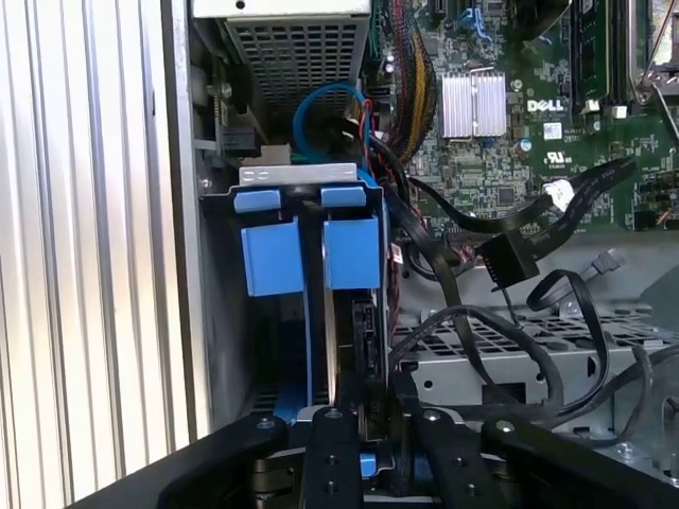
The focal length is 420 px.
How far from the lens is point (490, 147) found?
0.29 metres

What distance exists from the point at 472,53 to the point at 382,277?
209 millimetres

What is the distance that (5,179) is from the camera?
1.003 ft

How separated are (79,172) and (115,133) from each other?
4.0 cm

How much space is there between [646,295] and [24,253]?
43.9 cm

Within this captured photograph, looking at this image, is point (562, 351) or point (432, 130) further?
point (432, 130)

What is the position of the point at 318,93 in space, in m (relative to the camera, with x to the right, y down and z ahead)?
(-0.011, -0.083, 0.209)

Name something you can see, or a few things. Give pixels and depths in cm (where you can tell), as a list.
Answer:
- loose black wire connector (509, 258)
- disk (359, 331): 16.5 cm
- blue cable (317, 106)

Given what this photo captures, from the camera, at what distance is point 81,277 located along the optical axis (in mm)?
312

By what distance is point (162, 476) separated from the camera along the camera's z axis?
86mm

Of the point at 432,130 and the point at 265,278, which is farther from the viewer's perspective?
the point at 432,130

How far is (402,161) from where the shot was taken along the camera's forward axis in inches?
9.10

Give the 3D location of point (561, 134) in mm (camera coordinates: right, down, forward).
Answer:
(157, -89, 295)

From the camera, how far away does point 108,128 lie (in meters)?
0.31

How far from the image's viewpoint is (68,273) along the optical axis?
311mm

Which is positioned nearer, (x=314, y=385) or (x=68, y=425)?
(x=314, y=385)

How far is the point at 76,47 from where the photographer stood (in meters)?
0.30

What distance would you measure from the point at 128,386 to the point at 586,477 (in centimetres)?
32.0
